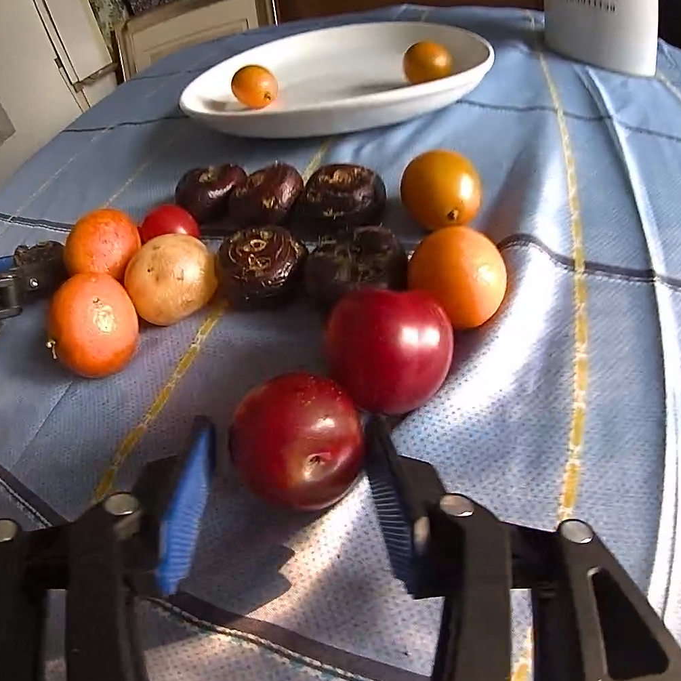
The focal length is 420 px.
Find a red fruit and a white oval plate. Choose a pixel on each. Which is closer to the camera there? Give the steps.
Red fruit: pixel (297, 432), depth ≈ 10.2 cm
White oval plate: pixel (342, 80), depth ≈ 32.4 cm
Depths: 10.2 < 32.4
Answer: red fruit
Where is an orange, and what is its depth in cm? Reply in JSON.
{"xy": [455, 264], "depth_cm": 12.8}
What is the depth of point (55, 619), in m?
0.104
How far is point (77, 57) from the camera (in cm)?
115.2
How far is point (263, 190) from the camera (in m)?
0.199
